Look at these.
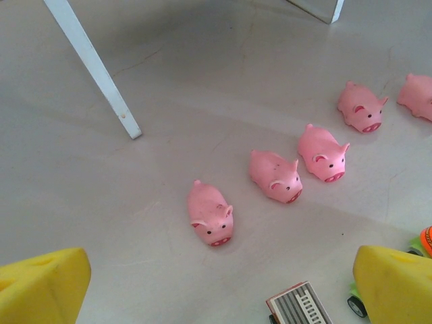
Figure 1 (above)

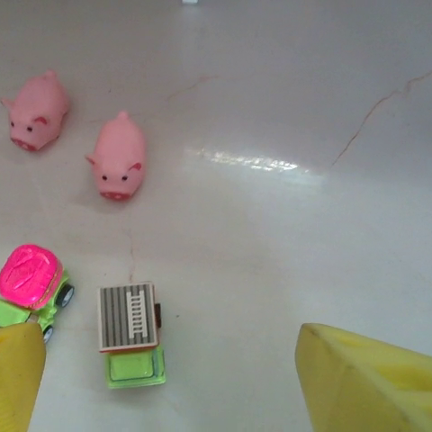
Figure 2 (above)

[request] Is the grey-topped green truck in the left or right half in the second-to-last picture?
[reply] right
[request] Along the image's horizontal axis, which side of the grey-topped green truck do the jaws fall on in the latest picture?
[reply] right
